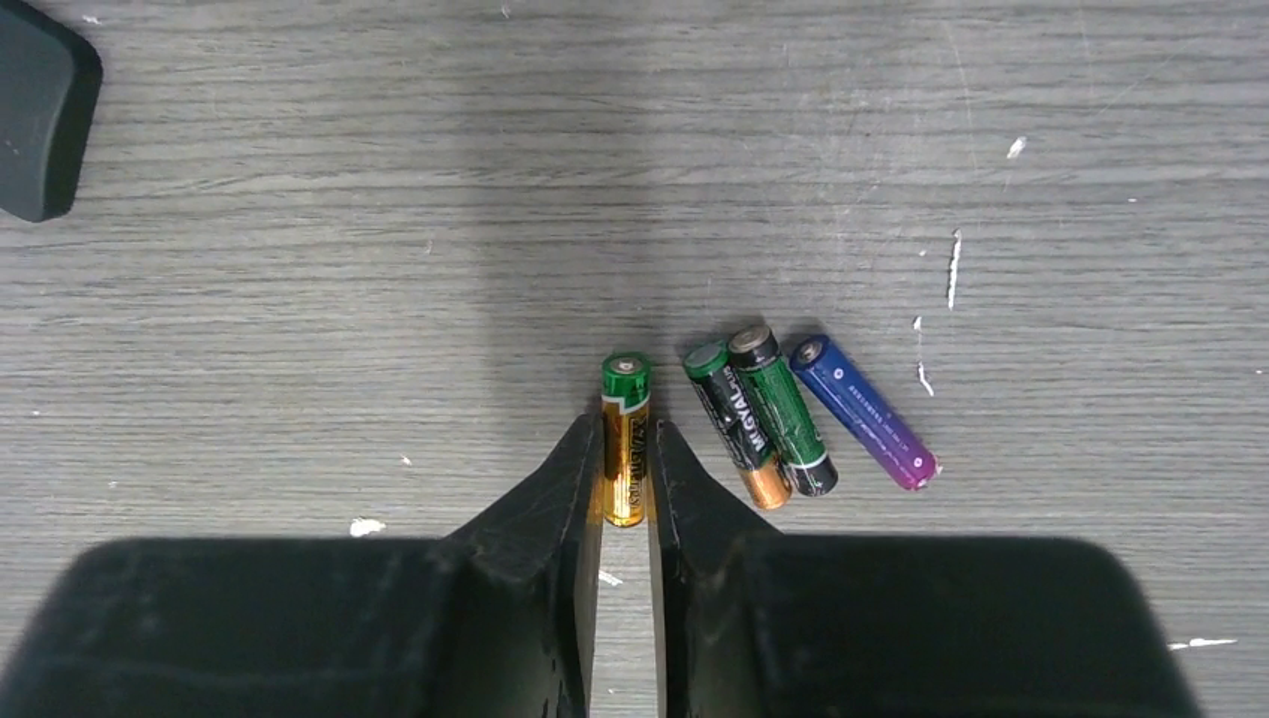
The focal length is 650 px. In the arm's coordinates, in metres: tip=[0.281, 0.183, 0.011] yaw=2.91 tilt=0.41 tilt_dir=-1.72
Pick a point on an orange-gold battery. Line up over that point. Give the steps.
Orange-gold battery: at (627, 367)
Spot straight below the gripper: (625, 429)
Gap right in the picture: about 0.001 m
Gap up in the picture: about 0.020 m
Picture right, in the arm's axes = (cos(yaw), sin(yaw)) = (cos(2.91), sin(2.91)) = (-0.973, 0.230)
Picture up, in the arm's axes = (-sin(yaw), cos(yaw)) = (-0.230, -0.973)
Move = gap right * picture right + gap up * picture up = 0.001 * (-0.973, 0.230) + 0.020 * (-0.230, -0.973) = (-0.006, -0.019) m
Goal = tip + move = (0.281, 0.183) + (-0.006, -0.019) = (0.275, 0.164) m
Length of the move = sqrt((-0.006)^2 + (-0.019)^2) = 0.01992 m
Lined up to begin with (within 0.02 m)? 0.01992 < 0.02, so yes
